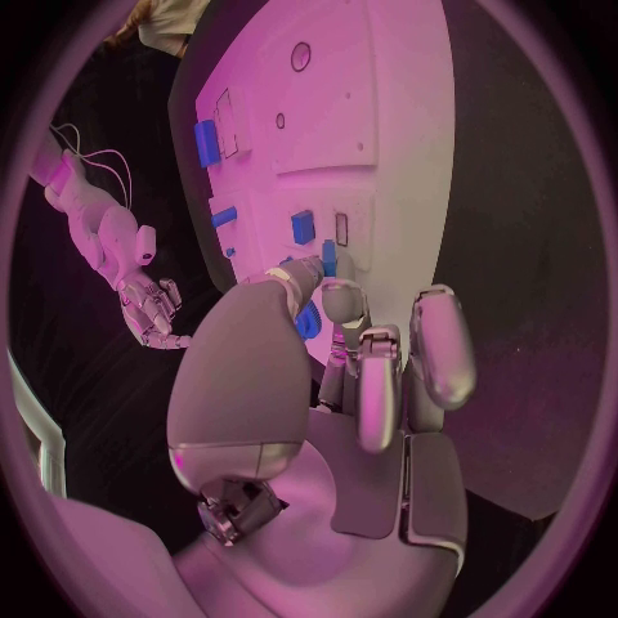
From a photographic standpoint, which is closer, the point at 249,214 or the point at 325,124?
the point at 325,124

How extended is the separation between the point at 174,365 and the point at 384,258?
40.14 inches

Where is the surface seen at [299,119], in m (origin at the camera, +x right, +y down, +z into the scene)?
(-0.010, -0.126, 0.114)

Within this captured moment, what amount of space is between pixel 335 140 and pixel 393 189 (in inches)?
2.01

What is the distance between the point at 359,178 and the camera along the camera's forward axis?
0.12 m

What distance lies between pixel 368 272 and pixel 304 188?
85mm

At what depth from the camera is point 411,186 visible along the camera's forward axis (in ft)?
0.31

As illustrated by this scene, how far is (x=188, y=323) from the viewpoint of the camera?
35.45 inches

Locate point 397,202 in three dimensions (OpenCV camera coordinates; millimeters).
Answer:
(60, -60, 107)

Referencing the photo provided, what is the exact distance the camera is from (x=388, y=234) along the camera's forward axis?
12.4 cm

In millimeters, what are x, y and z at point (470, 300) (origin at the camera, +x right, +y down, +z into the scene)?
(118, -5, 99)

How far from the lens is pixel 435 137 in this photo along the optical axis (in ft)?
0.23

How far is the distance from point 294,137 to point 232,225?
7.26 inches

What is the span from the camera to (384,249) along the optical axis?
13.1 cm

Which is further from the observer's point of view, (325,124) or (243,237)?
(243,237)

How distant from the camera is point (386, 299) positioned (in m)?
0.15

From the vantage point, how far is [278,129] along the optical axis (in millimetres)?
130

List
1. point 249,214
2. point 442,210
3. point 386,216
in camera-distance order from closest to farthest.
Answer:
point 442,210 < point 386,216 < point 249,214

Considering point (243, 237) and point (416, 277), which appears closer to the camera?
point (416, 277)

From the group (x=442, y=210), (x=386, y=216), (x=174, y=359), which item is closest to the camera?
(x=442, y=210)

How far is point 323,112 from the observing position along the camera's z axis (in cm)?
10.0

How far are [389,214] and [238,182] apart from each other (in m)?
0.21

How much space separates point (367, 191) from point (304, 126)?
68 millimetres
